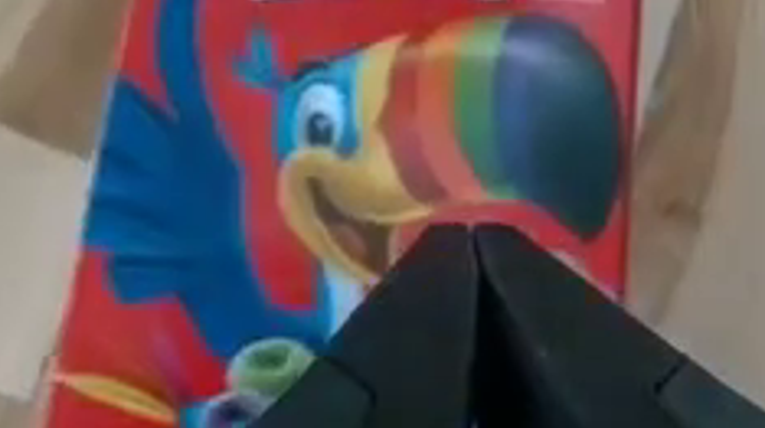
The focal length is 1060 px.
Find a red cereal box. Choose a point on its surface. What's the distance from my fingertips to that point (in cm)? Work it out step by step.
Where the fingertips would meet: pixel (481, 276), depth: about 11.0 cm
Red cereal box: pixel (380, 44), depth: about 15.1 cm
Forward = object depth - fingertip depth = 15.1 - 11.0 = 4.1 cm
Right of the fingertips: about -1.1 cm
Down from the fingertips: about -2.6 cm
Total distance = sqrt(forward^2 + right^2 + down^2) = sqrt(4.1^2 + (-1.1)^2 + (-2.6)^2) = 5.0 cm
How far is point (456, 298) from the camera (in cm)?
8.5
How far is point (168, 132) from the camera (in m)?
0.145
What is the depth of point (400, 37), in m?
0.152
